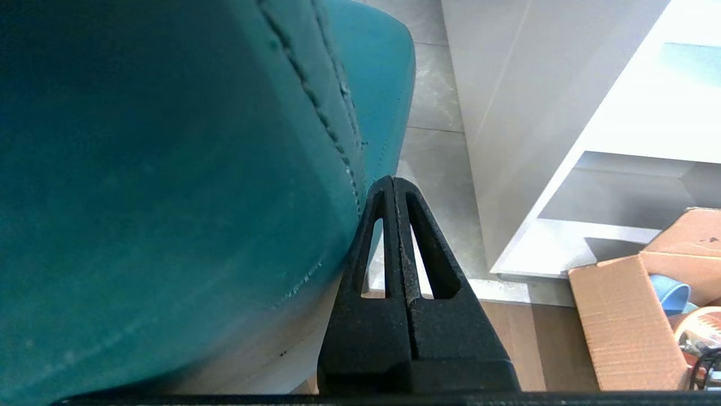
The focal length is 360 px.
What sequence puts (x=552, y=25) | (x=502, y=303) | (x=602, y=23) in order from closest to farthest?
(x=602, y=23), (x=552, y=25), (x=502, y=303)

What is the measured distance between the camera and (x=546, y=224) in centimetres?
84.8

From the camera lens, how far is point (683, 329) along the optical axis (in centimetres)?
62.0

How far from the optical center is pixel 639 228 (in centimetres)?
85.3

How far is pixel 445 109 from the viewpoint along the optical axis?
4.163 ft

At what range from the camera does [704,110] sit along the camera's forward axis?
1.830ft

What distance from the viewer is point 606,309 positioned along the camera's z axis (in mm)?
648

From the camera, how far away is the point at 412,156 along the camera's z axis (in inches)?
43.53

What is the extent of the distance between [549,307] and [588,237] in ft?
0.60

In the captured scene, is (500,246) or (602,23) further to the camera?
(500,246)

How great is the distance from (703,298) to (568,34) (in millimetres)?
581

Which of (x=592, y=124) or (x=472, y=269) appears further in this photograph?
(x=472, y=269)

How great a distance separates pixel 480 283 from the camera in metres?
0.85

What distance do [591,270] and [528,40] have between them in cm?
47.4

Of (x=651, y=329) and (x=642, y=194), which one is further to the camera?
(x=642, y=194)

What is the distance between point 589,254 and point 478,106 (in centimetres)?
49.5

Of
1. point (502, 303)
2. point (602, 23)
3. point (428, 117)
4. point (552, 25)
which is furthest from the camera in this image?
point (428, 117)

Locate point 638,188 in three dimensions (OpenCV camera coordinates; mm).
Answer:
(723, -43, 943)

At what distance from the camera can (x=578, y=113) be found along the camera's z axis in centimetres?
51.3

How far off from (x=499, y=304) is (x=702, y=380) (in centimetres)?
35.2

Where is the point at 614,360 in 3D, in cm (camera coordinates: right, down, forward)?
(41.6, 25.7, 59.5)

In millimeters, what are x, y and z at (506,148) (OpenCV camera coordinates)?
(313, -123, 790)

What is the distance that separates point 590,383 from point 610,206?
0.43m
